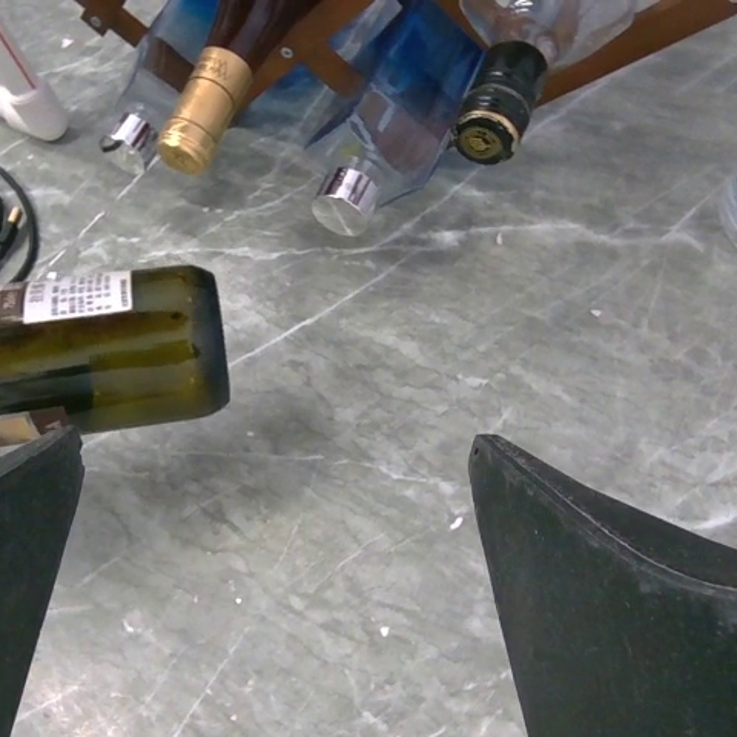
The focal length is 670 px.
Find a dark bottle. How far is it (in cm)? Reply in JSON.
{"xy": [229, 45], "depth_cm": 35.2}
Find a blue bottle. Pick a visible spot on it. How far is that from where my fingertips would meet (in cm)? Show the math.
Where the fingertips would meet: at (271, 449), depth ≈ 14.9 cm
Blue bottle: at (378, 145), depth ≈ 36.7 cm
Ahead = object depth − fingertip depth = 36.7 − 14.9 = 21.8 cm
Right of the fingertips ≈ 5.0 cm
Down from the fingertips ≈ -14.0 cm
Straight-line distance = √(ahead² + right² + down²) = √(21.8² + 5.0² + (-14.0)²) = 26.4 cm
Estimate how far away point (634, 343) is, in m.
0.385
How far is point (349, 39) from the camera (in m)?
0.425
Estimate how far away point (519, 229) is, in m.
0.431
